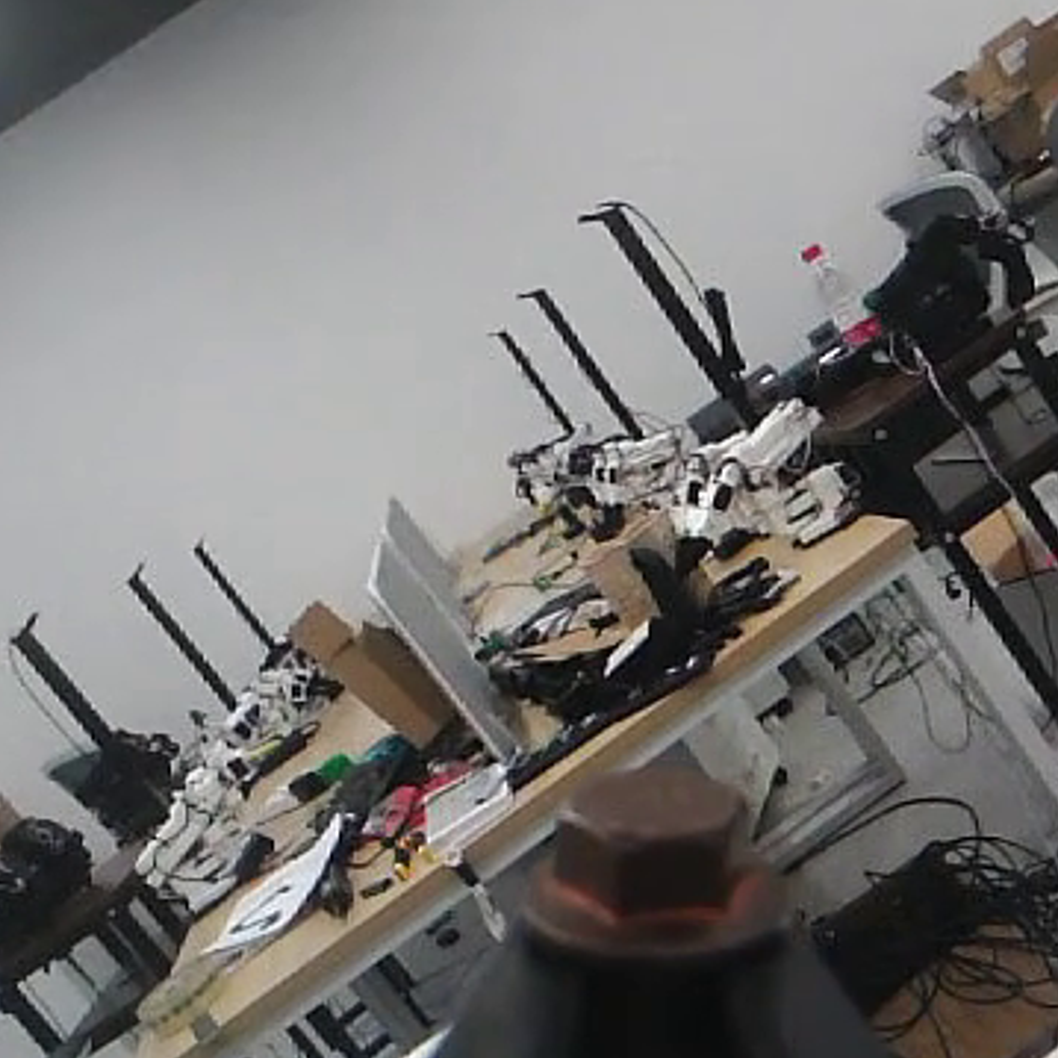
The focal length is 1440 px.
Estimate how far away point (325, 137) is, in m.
4.28
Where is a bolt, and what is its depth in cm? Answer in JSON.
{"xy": [646, 841], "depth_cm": 10.4}
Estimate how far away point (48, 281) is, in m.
4.32
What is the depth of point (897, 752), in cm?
316.1
